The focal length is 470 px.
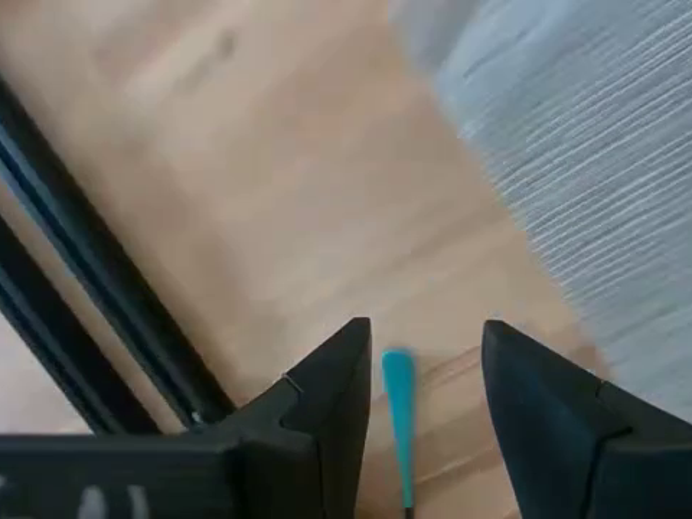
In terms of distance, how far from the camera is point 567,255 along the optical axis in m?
0.219

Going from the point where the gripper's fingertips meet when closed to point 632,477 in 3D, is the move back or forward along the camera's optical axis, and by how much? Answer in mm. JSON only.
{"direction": "back", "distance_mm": 58}

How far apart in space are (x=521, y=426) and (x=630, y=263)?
17.2 centimetres

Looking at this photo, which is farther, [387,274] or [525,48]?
[387,274]

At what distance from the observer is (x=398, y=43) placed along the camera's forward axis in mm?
214

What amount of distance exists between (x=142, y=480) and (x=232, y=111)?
225 millimetres

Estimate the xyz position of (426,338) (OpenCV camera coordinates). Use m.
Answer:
(0.043, 0.042, 0.244)

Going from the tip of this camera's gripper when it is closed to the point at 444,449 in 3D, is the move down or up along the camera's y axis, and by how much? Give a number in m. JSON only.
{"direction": "down", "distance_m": 0.087}

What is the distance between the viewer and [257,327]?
0.264m

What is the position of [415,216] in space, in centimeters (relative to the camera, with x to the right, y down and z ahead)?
(3.5, -2.1, 23.1)

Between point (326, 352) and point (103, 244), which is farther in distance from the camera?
point (103, 244)

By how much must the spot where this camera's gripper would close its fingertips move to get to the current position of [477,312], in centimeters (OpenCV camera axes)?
(4.7, 0.7, 12.7)

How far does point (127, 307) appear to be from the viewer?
0.262m

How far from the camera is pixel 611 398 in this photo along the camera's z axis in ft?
0.214

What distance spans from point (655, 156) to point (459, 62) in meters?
0.099

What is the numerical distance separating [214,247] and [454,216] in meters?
0.128

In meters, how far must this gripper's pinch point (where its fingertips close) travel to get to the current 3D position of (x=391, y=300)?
0.136

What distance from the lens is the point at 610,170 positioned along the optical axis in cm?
20.5

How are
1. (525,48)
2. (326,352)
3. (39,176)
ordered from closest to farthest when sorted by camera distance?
(326,352) → (525,48) → (39,176)

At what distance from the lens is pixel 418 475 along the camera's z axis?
264 millimetres

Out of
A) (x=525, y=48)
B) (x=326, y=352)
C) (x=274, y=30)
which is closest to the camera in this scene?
(x=326, y=352)

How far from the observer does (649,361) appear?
0.221 meters

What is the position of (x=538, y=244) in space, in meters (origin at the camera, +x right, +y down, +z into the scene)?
(0.094, -0.007, 0.220)

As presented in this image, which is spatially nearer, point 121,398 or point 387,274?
point 387,274

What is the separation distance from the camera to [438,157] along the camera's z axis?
0.222m

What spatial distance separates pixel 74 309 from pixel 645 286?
0.301m

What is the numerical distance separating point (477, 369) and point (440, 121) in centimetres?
12.9
